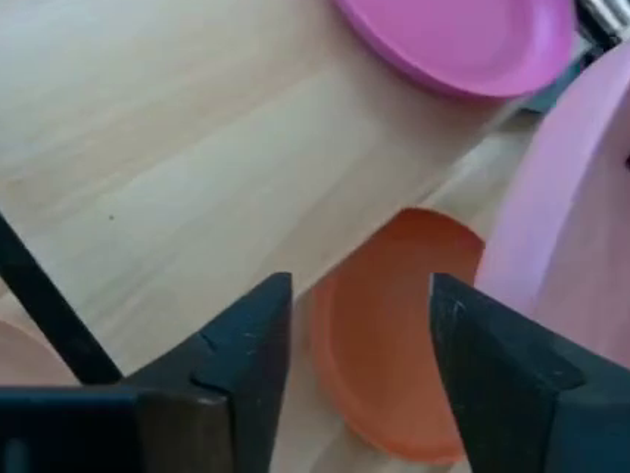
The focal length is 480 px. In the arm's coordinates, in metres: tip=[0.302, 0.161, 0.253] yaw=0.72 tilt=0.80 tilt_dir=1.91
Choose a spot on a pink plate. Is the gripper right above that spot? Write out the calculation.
Pink plate: at (601, 223)
Spot straight below the gripper: (253, 347)
Error right in the picture ~ 0.167 m
Error up in the picture ~ 0.062 m
Picture right, in the arm's axes = (cos(yaw), sin(yaw)) = (cos(0.72), sin(0.72)) = (0.752, 0.659)
Picture up, in the arm's axes = (-sin(yaw), cos(yaw)) = (-0.659, 0.752)
Move = error right * picture right + error up * picture up = 0.167 * (0.752, 0.659) + 0.062 * (-0.659, 0.752) = (0.085, 0.157) m
Goal = tip + move = (0.302, 0.161) + (0.085, 0.157) = (0.387, 0.318) m
Length of the move = sqrt(0.085**2 + 0.157**2) = 0.179 m
Lined up (within 0.02 m)? 0.179 >= 0.02, so no
